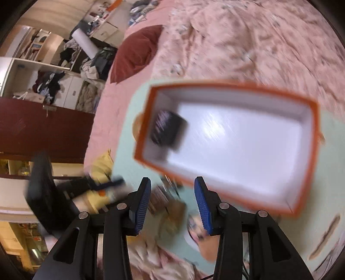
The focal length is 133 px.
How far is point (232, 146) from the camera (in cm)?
18.3
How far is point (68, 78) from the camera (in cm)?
125.8
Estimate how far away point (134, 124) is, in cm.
34.1
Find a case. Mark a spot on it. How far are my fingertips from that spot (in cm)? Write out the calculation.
Where the fingertips would meet: at (173, 184), depth ≈ 12.9 cm
Case: at (167, 130), depth ≈ 21.3 cm
Ahead = object depth − fingertip depth = 21.3 − 12.9 = 8.4 cm
Right of the fingertips ≈ -0.9 cm
Down from the fingertips ≈ -6.4 cm
Straight-line distance = √(ahead² + right² + down²) = √(8.4² + (-0.9)² + (-6.4)²) = 10.6 cm
